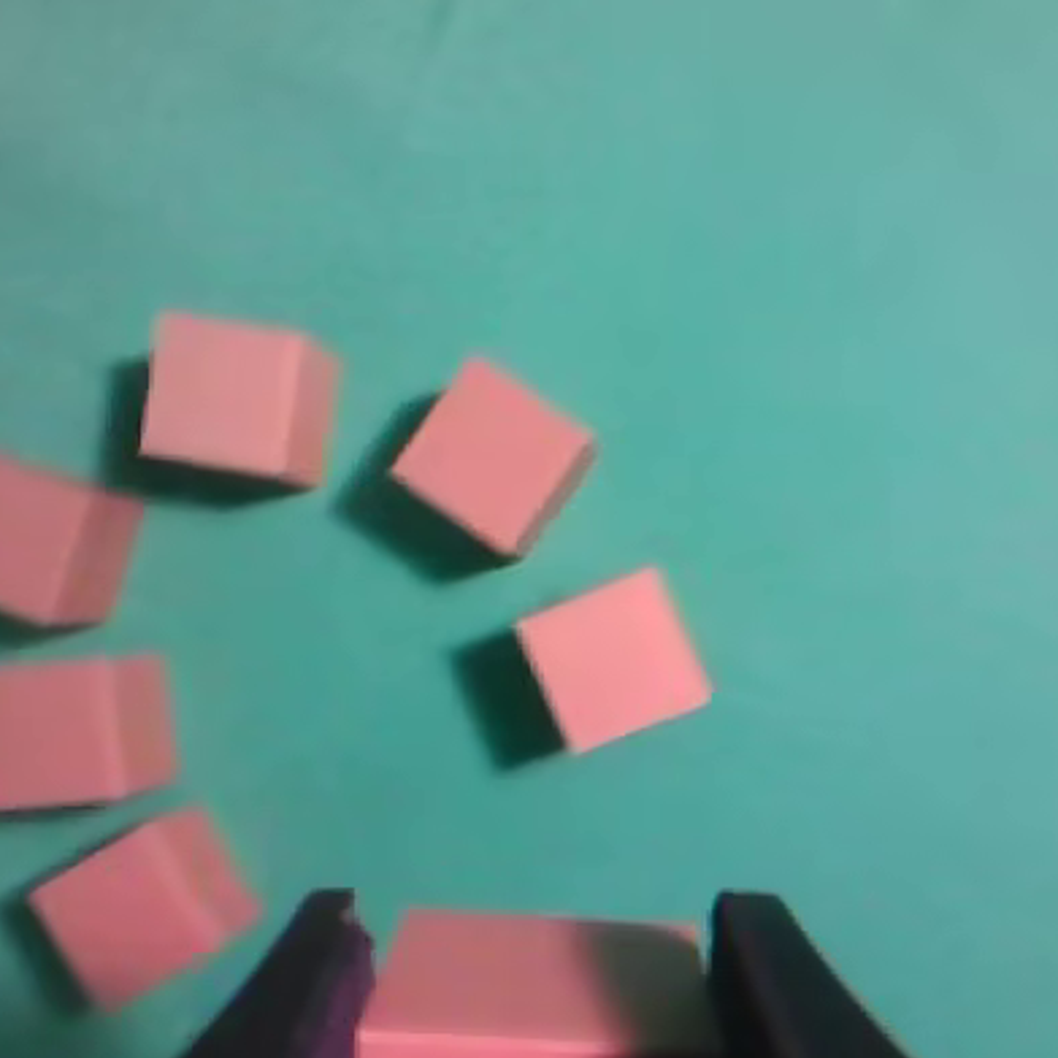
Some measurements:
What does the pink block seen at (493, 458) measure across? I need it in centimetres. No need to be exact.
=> About 3 cm, judging by the image.
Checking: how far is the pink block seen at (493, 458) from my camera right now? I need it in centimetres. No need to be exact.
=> The depth is 27 cm.
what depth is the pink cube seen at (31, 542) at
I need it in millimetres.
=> That's 277 mm.
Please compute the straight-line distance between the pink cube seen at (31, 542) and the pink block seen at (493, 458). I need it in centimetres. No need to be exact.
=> My estimate is 10 cm.
